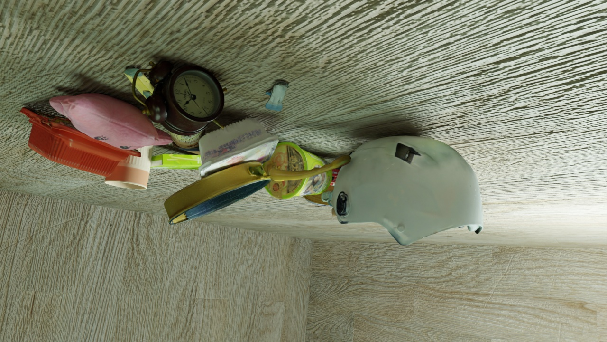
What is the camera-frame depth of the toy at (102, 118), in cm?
68.8
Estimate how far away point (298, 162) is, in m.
0.831
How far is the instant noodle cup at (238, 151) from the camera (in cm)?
75.5
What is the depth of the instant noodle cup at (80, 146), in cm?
79.5
